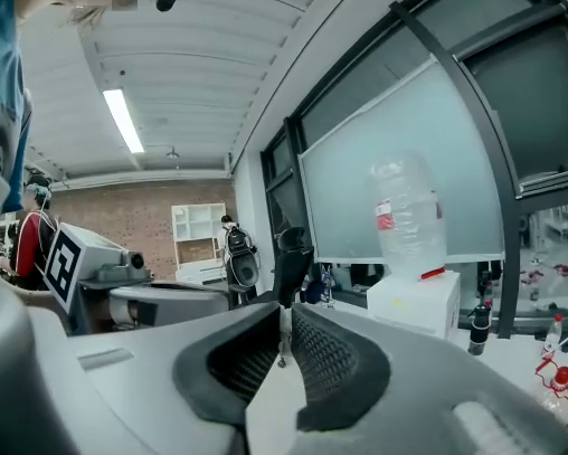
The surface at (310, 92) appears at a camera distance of 154 centimeters.
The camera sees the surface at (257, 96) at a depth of 180 centimeters.
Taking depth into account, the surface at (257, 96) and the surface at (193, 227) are 249 centimeters apart.
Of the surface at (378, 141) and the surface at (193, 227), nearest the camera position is the surface at (378, 141).
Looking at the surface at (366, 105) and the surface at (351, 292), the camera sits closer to the surface at (366, 105).
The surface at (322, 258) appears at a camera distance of 178 centimeters.
